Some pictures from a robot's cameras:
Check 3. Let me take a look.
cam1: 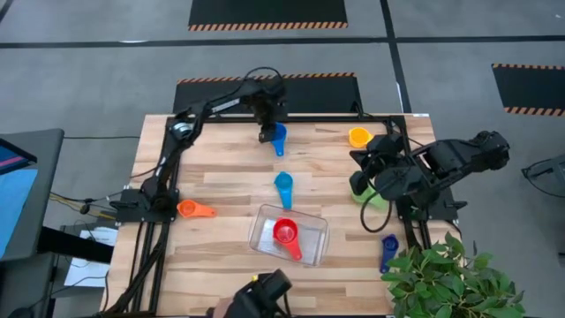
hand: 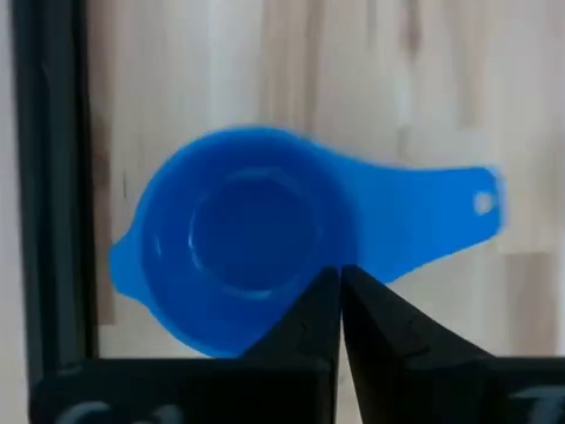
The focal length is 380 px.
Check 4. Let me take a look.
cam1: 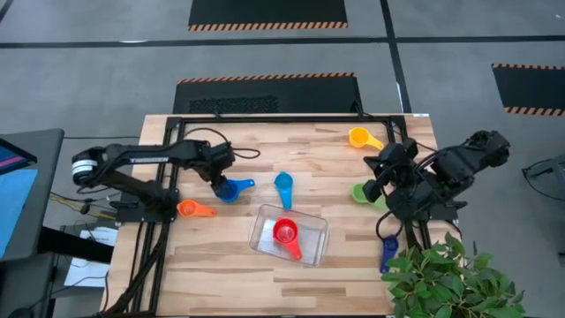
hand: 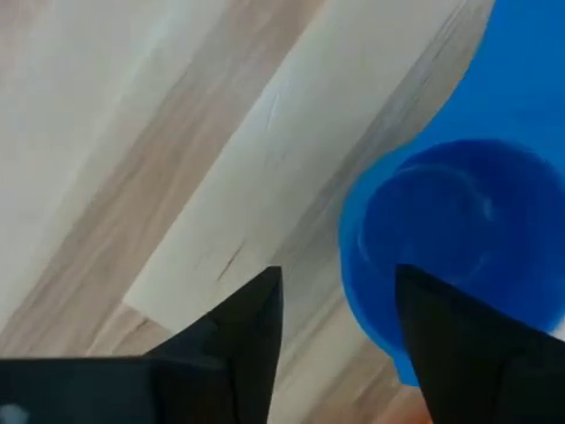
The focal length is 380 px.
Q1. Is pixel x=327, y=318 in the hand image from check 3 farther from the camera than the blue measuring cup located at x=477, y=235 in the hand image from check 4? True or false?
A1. false

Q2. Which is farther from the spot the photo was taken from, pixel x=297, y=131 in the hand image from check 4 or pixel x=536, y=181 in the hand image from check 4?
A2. pixel x=297, y=131 in the hand image from check 4

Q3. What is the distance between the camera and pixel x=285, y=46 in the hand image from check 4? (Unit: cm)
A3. ~15 centimetres

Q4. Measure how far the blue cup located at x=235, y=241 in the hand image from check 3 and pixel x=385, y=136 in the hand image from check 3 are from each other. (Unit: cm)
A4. ~8 centimetres

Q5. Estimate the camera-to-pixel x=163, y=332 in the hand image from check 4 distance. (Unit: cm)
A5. ~18 centimetres

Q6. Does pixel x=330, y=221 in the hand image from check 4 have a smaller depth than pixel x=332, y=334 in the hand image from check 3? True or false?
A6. false

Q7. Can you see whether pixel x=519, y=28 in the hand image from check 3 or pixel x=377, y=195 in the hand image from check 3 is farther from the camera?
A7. pixel x=519, y=28 in the hand image from check 3

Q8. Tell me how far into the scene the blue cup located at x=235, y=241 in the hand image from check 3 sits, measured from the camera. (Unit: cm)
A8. ~17 centimetres

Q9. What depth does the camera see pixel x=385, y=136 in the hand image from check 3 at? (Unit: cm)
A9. ~18 centimetres

